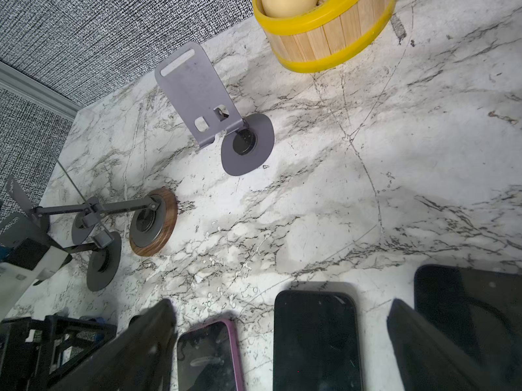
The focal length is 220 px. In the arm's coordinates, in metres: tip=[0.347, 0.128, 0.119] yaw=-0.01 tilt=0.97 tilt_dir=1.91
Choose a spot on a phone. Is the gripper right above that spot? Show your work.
Phone: pixel (316, 361)
Where the gripper would land: (338, 306)
Error right in the image ~ -0.022 m
Error up in the image ~ -0.037 m
Image right, in the arm's axes = (cos(yaw), sin(yaw)) = (cos(-0.01), sin(-0.01)) = (1.000, -0.010)
Image up, in the arm's axes = (-sin(yaw), cos(yaw)) = (0.010, 1.000)
Move = error right * image right + error up * image up = -0.022 * (1.000, -0.010) + (-0.037) * (0.010, 1.000) = (-0.022, -0.037) m
Goal = tip + move = (0.347, 0.128) + (-0.022, -0.037) = (0.325, 0.091) m
Distance to move = sqrt((-0.022)**2 + (-0.037)**2) = 0.043 m
Lined up (within 0.02 m)? 0.043 >= 0.02, so no
